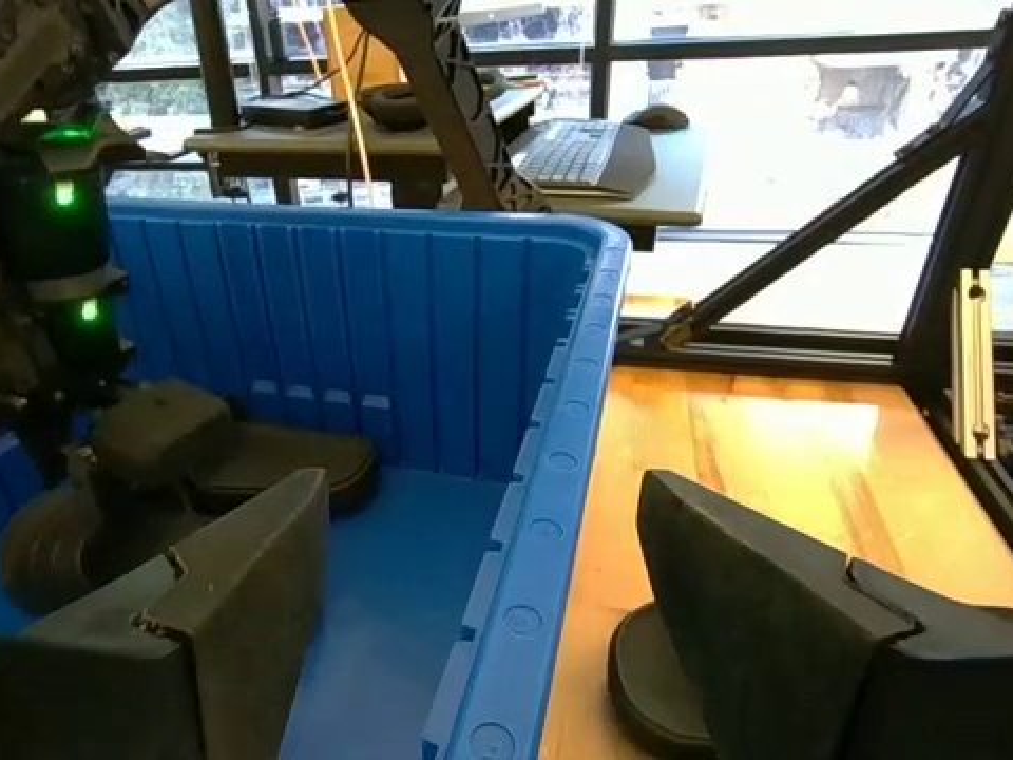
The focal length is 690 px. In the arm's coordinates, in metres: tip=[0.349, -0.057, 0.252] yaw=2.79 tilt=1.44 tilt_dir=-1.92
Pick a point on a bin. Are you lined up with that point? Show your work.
Bin: at (408, 328)
Going straight down, the gripper lands: below the picture
Offset right in the picture: about -0.022 m
Offset up in the picture: about 0.264 m
Picture right, in the arm's axes = (cos(yaw), sin(yaw)) = (cos(2.79), sin(2.79)) = (-0.939, 0.344)
Picture up, in the arm's axes = (-sin(yaw), cos(yaw)) = (-0.344, -0.939)
Move = offset right * picture right + offset up * picture up = -0.022 * (-0.939, 0.344) + 0.264 * (-0.344, -0.939) = (-0.070, -0.255) m
New position = tip + move = (0.349, -0.057) + (-0.070, -0.255) = (0.279, -0.312) m
Length of the move = sqrt((-0.070)^2 + (-0.255)^2) = 0.264 m
Lined up (within 0.02 m)? 0.264 >= 0.02, so no
